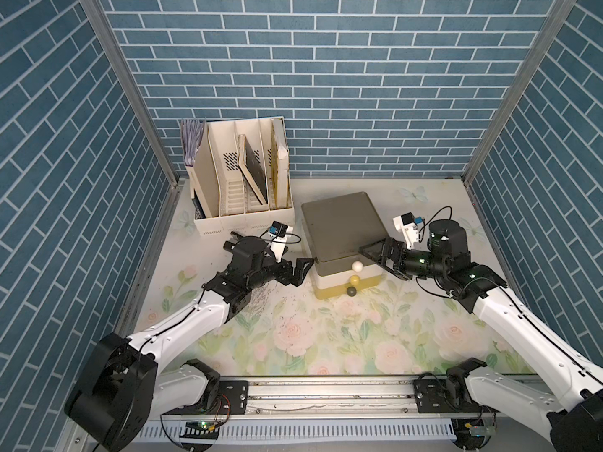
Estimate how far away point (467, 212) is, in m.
1.144
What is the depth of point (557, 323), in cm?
83.4
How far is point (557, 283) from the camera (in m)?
0.830
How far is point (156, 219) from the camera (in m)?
1.157
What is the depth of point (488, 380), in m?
0.608
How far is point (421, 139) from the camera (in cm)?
113.2
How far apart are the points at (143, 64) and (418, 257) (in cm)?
93.7
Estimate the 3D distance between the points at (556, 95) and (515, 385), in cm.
73.4
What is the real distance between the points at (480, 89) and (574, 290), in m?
0.632
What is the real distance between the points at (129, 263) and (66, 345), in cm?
30.4
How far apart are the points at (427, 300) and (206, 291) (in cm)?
64.8
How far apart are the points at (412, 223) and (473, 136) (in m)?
0.620
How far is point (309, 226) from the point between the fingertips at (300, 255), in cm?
8.1
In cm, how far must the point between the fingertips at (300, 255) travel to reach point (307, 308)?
17.9
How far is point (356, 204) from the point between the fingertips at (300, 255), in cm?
21.6
